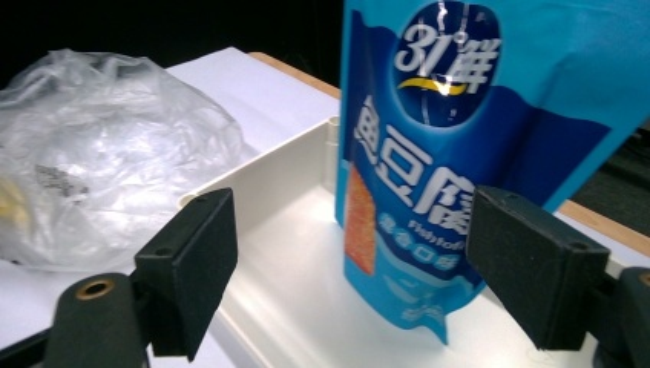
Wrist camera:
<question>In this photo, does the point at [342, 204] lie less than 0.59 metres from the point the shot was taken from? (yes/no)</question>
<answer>yes</answer>
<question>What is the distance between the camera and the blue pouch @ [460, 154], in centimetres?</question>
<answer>17.1</answer>
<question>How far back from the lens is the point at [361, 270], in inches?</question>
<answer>11.0</answer>
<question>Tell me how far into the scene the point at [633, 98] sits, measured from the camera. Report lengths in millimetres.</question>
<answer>124</answer>
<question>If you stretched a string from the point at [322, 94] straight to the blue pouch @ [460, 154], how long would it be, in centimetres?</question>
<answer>42.5</answer>
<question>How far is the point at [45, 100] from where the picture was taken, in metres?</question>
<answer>0.395</answer>
